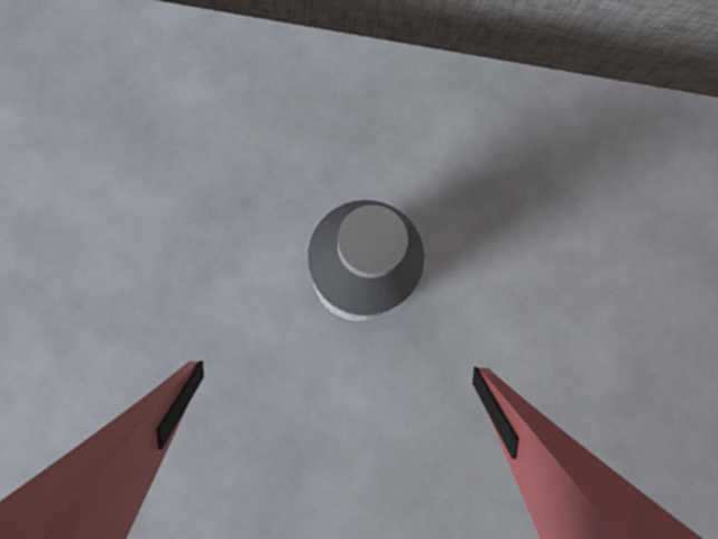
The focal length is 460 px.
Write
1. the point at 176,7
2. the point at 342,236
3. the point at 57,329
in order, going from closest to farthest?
1. the point at 342,236
2. the point at 57,329
3. the point at 176,7

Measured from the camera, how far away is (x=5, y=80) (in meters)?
0.34

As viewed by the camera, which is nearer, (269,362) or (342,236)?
(342,236)

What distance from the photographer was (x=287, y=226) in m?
0.34

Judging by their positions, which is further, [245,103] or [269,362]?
[245,103]

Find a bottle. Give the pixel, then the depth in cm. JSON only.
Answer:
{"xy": [366, 256], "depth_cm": 19.7}

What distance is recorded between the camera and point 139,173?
334 millimetres

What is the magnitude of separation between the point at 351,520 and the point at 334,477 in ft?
0.10

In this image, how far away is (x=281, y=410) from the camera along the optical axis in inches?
12.41

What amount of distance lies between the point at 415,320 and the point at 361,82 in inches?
7.26

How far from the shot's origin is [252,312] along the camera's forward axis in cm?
32.4

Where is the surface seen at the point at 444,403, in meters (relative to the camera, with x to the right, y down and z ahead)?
(0.058, 0.092, 0.322)

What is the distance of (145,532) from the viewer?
299mm

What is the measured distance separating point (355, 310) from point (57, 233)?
240mm

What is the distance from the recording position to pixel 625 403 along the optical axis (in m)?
0.33

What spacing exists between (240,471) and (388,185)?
0.23m

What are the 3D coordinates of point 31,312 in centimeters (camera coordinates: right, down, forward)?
(-23.2, 3.1, 31.5)

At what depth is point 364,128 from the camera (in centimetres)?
34.9
